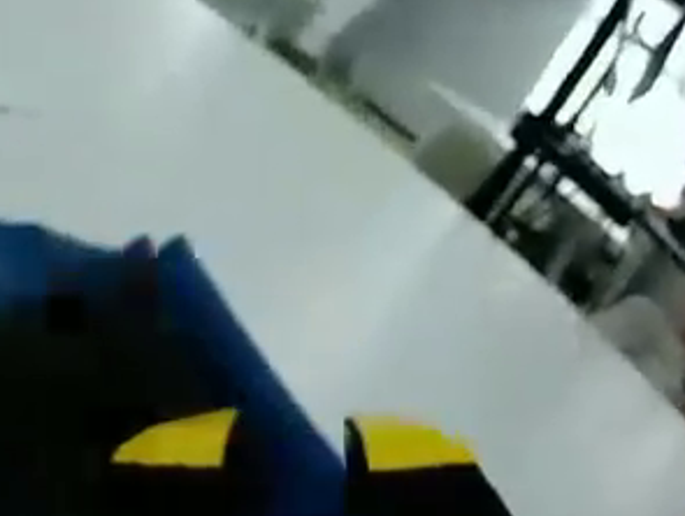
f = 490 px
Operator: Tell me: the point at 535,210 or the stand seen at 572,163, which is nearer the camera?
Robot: the stand seen at 572,163
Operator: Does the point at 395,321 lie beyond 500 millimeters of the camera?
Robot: no
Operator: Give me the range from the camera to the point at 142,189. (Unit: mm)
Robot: ~237 millimeters
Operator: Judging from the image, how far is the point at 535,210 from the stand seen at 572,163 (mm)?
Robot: ~1672 millimeters
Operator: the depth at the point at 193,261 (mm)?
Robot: ~187 millimeters
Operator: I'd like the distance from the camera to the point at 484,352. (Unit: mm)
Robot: ~312 millimeters
